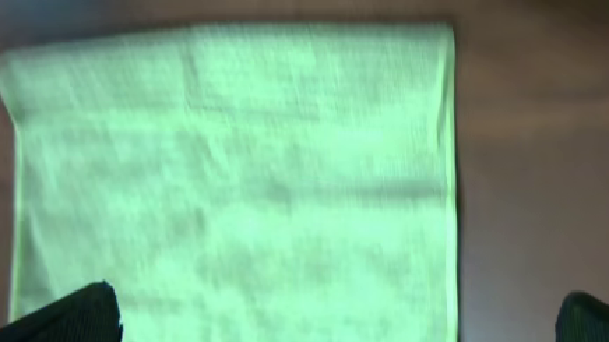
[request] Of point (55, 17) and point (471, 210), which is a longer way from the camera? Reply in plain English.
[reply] point (55, 17)
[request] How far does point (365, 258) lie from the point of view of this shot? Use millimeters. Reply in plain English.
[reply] 250 mm or so.
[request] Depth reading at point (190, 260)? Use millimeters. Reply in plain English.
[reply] It's roughly 292 mm from the lens.
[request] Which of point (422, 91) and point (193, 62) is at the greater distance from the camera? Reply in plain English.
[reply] Farther: point (193, 62)
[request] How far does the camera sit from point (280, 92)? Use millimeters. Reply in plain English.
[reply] That's 268 mm.
